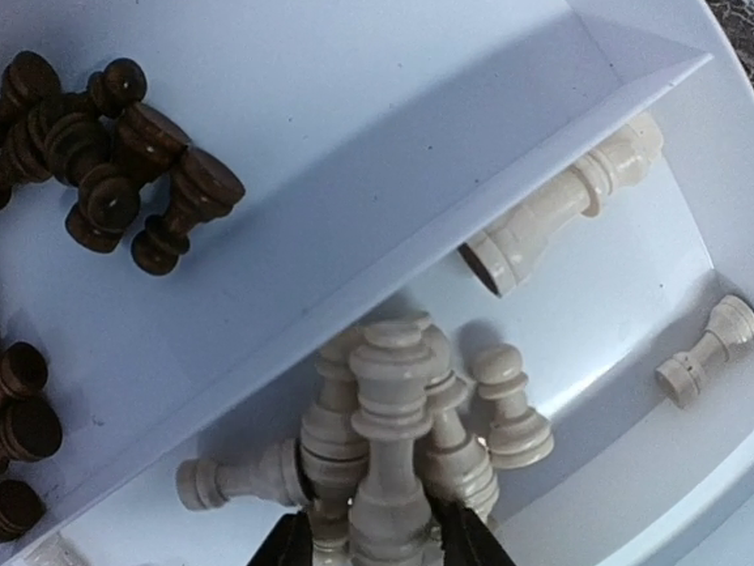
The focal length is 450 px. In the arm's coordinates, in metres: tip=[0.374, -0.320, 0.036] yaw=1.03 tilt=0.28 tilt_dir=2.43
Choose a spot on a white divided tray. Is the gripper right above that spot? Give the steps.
White divided tray: pixel (383, 114)
Where the gripper would land: (378, 531)
Offset right in the picture ≈ 0.004 m
Offset up in the picture ≈ 0.091 m
Picture right, in the arm's axes = (cos(yaw), sin(yaw)) = (cos(1.03), sin(1.03)) = (0.515, 0.857)
Picture up, in the arm's axes = (-sin(yaw), cos(yaw)) = (-0.857, 0.515)
Move = offset right · picture right + offset up · picture up = 0.004 · (0.515, 0.857) + 0.091 · (-0.857, 0.515) = (-0.076, 0.050) m
New position = tip + move = (0.374, -0.320) + (-0.076, 0.050) = (0.298, -0.270) m
Length of the move = √((-0.076)² + 0.050²) = 0.091 m
Lined up (within 0.02 m)? 0.091 ≥ 0.02, so no
